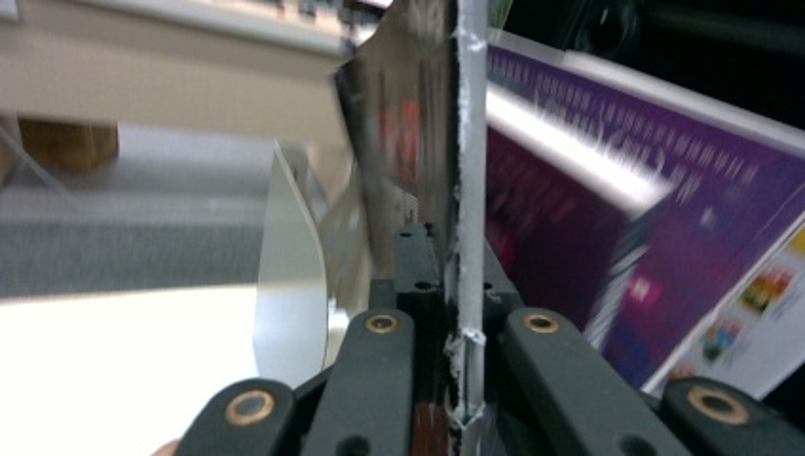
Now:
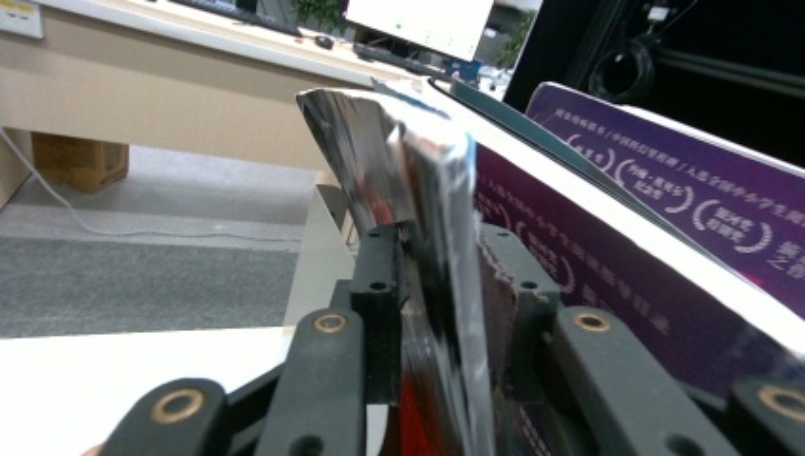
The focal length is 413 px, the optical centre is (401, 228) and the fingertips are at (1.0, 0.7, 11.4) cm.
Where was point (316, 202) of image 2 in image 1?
[277, 167]
